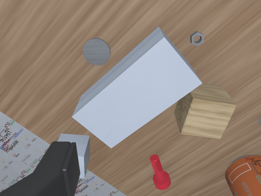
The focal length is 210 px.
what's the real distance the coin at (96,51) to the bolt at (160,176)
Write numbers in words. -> six inches
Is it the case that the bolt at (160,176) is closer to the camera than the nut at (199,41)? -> no
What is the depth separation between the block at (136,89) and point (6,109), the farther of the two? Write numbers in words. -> two inches
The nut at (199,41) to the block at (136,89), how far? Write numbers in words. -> three inches
